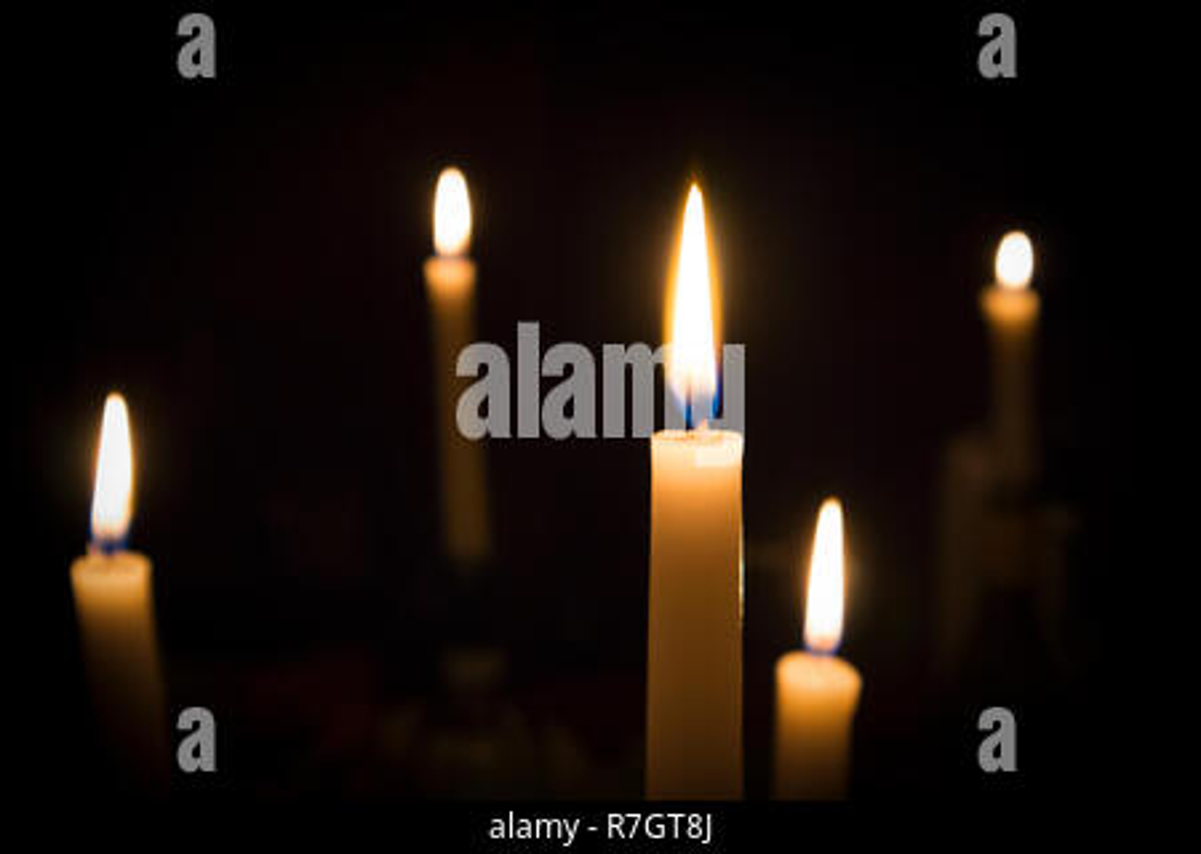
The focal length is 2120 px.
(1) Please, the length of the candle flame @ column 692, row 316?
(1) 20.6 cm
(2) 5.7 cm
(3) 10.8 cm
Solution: 2
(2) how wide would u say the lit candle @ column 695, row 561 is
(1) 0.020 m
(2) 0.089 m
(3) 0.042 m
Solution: 1
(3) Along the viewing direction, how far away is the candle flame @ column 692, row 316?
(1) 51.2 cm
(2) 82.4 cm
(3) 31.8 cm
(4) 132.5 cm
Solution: 1
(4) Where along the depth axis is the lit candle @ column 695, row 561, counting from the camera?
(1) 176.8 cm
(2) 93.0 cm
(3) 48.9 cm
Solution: 3
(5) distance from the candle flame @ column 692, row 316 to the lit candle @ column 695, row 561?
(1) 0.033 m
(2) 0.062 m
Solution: 2
